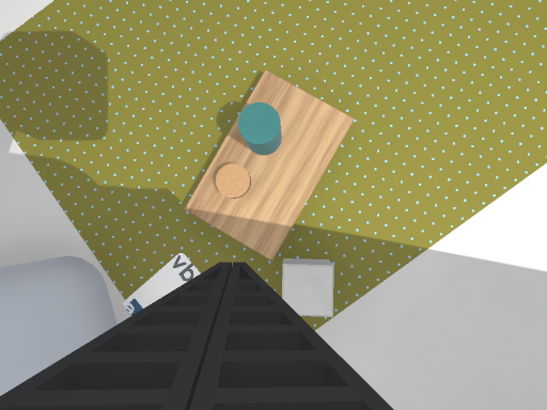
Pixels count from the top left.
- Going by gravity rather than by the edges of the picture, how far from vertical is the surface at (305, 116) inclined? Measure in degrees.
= 90
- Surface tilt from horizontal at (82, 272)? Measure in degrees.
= 90
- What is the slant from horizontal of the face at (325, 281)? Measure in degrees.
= 0
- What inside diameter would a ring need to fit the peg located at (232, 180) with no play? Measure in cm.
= 2.1
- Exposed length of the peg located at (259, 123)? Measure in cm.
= 3.4
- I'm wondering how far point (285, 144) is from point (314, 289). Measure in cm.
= 9.2
